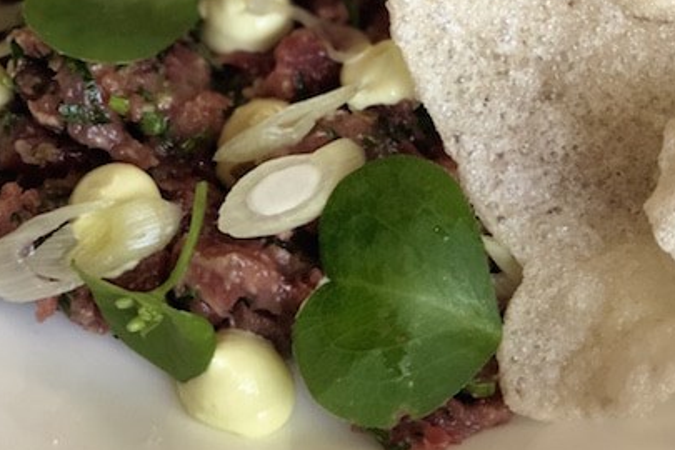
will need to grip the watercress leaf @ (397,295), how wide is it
0.9 inches

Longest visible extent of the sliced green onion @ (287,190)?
0.8 inches

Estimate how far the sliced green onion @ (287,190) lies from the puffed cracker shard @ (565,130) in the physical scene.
1.5 inches

